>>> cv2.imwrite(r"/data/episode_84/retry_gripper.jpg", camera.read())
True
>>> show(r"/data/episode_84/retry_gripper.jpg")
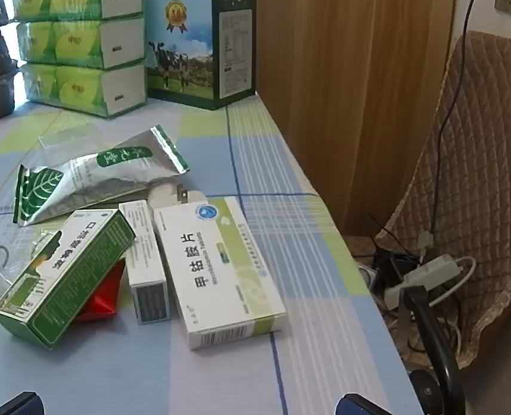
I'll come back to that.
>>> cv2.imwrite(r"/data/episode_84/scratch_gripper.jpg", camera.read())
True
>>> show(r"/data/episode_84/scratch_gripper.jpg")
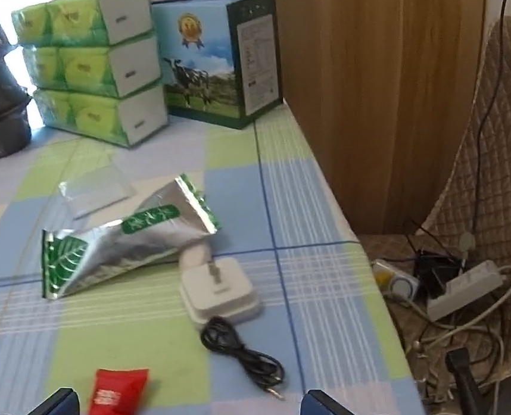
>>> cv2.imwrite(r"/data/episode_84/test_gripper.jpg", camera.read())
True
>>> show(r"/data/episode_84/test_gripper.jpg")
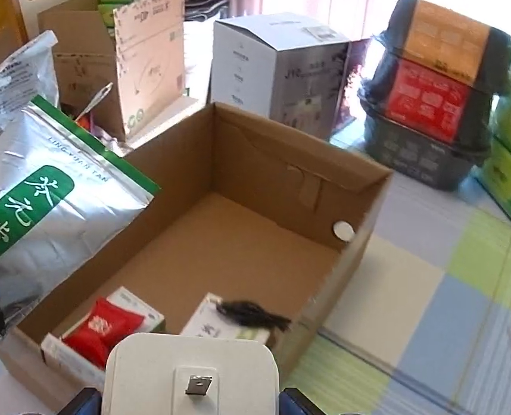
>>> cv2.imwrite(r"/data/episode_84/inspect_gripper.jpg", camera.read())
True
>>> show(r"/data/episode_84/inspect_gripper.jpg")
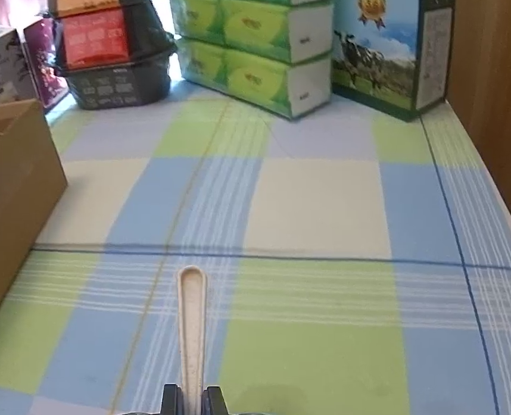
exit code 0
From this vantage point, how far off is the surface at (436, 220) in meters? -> 0.458 metres
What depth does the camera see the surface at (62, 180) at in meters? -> 0.523 metres
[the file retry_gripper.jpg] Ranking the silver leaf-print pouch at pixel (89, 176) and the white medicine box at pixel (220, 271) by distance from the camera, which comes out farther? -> the silver leaf-print pouch
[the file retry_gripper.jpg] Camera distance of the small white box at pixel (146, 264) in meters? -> 0.323 metres
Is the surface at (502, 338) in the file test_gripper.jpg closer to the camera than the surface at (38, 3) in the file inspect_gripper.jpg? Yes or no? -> yes
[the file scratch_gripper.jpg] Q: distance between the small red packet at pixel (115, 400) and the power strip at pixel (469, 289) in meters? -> 0.640 metres
